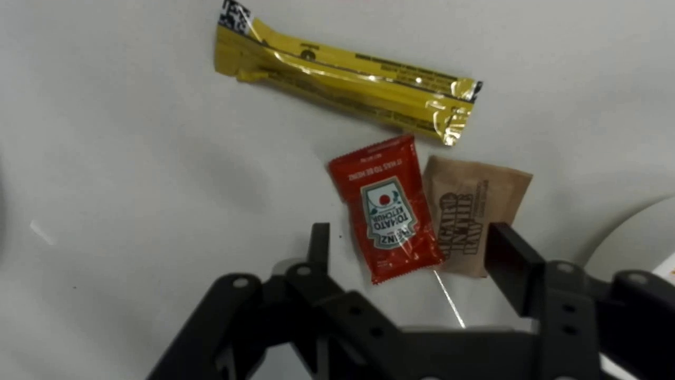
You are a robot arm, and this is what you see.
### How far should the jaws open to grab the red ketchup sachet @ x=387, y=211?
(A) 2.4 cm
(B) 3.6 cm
B

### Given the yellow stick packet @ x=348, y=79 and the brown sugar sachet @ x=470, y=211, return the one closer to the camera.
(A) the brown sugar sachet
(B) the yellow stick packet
B

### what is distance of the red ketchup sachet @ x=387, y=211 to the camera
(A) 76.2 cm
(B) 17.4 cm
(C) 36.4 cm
B

